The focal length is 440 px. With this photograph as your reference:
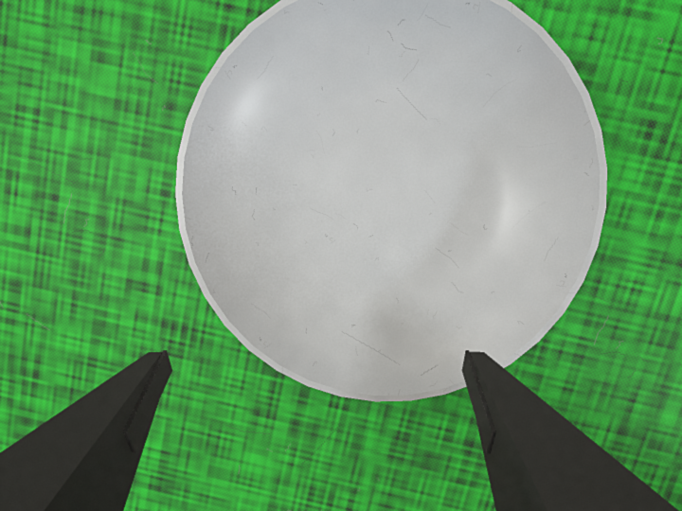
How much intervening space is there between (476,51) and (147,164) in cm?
17.4

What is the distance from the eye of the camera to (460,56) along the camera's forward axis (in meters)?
0.20

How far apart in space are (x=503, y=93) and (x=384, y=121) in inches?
2.23

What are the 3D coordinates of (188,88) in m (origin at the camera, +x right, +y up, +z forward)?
(-0.079, 0.087, 0.229)

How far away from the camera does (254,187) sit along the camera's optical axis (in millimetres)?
224

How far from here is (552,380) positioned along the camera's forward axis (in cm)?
24.0

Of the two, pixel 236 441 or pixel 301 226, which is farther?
pixel 236 441

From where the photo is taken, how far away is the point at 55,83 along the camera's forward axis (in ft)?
0.77

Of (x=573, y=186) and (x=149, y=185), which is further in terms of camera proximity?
(x=149, y=185)

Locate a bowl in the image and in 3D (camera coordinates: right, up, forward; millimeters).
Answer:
(390,190), at (25, 33, 226)

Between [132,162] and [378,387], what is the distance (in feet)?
0.57

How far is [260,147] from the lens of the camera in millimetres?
220

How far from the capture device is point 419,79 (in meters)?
0.21

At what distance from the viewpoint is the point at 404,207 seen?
0.745 feet

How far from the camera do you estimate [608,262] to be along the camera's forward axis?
9.01 inches

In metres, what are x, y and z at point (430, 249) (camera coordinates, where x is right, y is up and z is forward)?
(0.046, 0.003, 0.230)

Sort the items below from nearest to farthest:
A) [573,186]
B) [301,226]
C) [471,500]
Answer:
[573,186] → [301,226] → [471,500]

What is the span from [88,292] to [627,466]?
316 mm
